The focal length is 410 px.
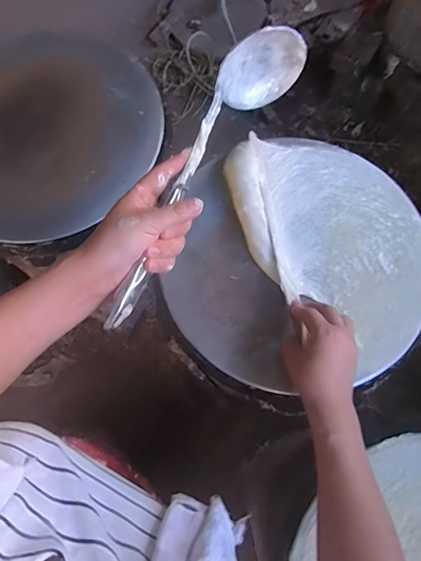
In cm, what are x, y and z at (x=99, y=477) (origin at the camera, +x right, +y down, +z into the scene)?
(-8.4, 14.9, 31.1)

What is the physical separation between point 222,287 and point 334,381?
0.191 m

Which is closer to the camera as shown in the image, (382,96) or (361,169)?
(361,169)

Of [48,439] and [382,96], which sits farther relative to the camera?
[382,96]

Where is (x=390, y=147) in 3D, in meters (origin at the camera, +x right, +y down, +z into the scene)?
(0.630, -0.464, 1.411)

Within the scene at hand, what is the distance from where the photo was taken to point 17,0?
6.005 feet

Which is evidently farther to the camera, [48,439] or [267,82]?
[267,82]

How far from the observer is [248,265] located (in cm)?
54.6

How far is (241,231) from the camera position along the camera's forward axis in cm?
55.4

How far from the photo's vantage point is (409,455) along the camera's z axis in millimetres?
485

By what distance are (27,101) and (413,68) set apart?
1.169 meters

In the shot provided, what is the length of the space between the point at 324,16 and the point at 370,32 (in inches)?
17.48

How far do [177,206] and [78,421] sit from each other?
117.4 centimetres

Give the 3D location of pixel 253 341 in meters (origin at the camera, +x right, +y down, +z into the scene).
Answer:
(0.056, 0.078, 0.520)

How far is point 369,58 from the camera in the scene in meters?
1.328

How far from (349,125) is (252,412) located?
3.642ft

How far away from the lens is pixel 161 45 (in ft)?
5.398

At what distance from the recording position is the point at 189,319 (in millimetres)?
535

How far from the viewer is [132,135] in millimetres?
606

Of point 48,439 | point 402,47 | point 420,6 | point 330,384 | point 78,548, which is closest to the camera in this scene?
point 78,548

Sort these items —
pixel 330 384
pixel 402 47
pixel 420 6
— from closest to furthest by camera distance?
pixel 330 384 < pixel 420 6 < pixel 402 47

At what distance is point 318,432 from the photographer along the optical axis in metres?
0.401

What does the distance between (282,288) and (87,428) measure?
3.408 feet
